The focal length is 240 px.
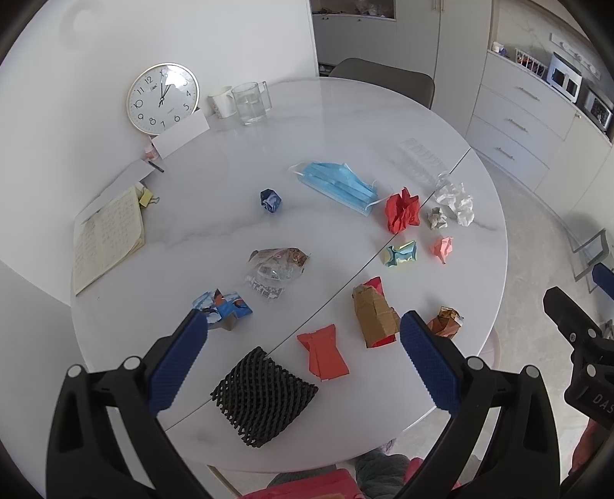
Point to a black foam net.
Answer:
(265, 396)

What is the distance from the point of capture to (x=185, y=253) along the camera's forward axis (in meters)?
0.42

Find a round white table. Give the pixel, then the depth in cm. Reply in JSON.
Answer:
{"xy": [238, 126], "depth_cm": 64.6}

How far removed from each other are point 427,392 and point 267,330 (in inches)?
9.99

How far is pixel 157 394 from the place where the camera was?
59mm

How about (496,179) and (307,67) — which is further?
(496,179)

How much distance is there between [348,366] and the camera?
0.29 m

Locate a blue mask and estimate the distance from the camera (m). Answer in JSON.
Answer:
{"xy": [338, 186], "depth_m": 0.437}

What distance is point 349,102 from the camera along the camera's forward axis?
652 millimetres

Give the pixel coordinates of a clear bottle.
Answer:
(421,161)

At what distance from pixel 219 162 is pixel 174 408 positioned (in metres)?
0.56

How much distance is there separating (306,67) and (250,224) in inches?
36.05

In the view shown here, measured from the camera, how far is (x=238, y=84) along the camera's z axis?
2.335ft

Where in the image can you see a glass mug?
(252,102)

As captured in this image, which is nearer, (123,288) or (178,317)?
(178,317)

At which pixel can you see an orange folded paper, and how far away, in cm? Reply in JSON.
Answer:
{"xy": [325, 355], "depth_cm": 28.6}

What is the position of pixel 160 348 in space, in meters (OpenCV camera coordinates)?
(-0.056, 0.038, 0.072)

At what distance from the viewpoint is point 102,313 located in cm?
37.0

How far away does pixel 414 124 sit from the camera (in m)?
0.57

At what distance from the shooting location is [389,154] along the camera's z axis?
0.50 m

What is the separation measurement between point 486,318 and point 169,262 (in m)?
0.59

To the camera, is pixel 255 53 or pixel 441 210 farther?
pixel 255 53

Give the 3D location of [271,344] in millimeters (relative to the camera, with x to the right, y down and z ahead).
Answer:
(-51, 138, 322)
